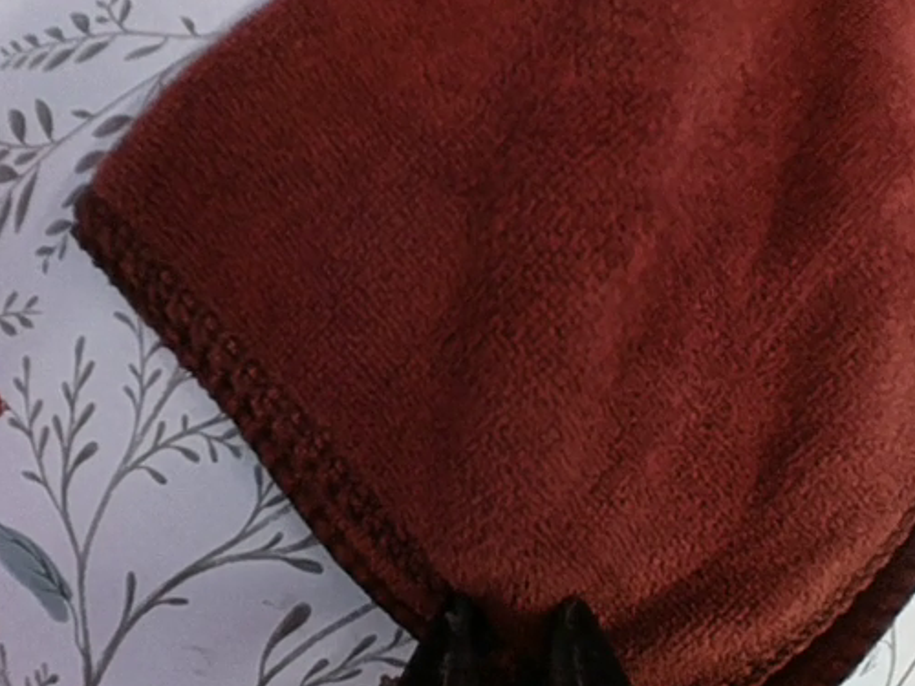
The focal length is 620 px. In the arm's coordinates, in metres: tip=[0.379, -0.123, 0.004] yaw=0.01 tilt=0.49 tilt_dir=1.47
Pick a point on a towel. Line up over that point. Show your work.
Towel: pixel (617, 236)
Going straight down, the gripper lands at: (514, 625)
Offset right in the image ≈ 0.016 m
Offset up in the image ≈ 0.062 m
Image right, in the arm's axes = (cos(yaw), sin(yaw)) = (cos(0.01), sin(0.01)) = (1.000, 0.010)
Image up, in the arm's axes = (-sin(yaw), cos(yaw)) = (-0.010, 1.000)
Move = offset right × image right + offset up × image up = 0.016 × (1.000, 0.010) + 0.062 × (-0.010, 1.000) = (0.015, 0.062) m
New position = tip + move = (0.379, -0.123) + (0.015, 0.062) = (0.394, -0.061) m
Distance to move = √(0.015² + 0.062²) = 0.064 m
Lined up already (within 0.02 m)? 0.064 ≥ 0.02, so no
